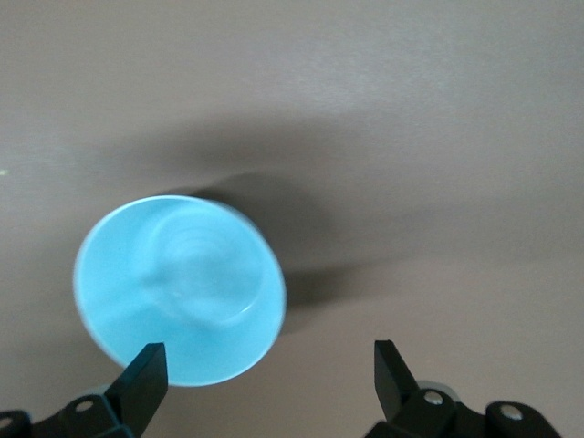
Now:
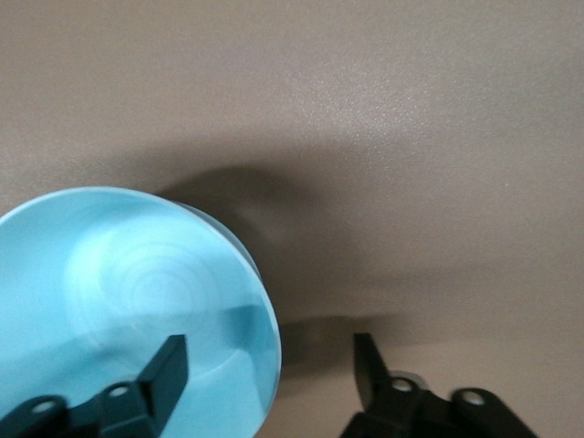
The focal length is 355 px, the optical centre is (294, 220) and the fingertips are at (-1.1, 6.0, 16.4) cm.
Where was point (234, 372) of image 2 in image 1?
[252, 314]
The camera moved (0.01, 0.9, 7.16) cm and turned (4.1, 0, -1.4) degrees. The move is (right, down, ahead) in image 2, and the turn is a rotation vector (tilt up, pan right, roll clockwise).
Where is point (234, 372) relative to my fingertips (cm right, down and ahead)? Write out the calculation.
In image 1: (252, 314)
Lens distortion: small
With the camera's turn undone = (252, 314) rotated by (-4.1, 0, 1.4) degrees = (248, 341)
Shift in y = 341 - 372 = -31 px
Pixels from centre = 341 - 220 = 121 px
Depth = (focal length * move down - pixels from centre * move ahead) / shift = (355 * 0.9 - 121 * 7.16) / (-31) = (319.5 - 866.36) / (-31) = -546.86 / (-31) = 17.6 cm
Right of the camera = (x - centre x) * depth / focal length = (234 - 294) * 17.6 / 355 = -3.0 cm
Down from the camera = (y - centre y) * depth / focal length = (372 - 220) * 17.6 / 355 = 7.5 cm
From the fingertips = (right, down, depth) - fingertips = (-3.0, 7.5, 17.6) - (-1.1, 6.0, 16.4) = (-1.9, 1.5, 1.2) cm
Between the fingers? maybe
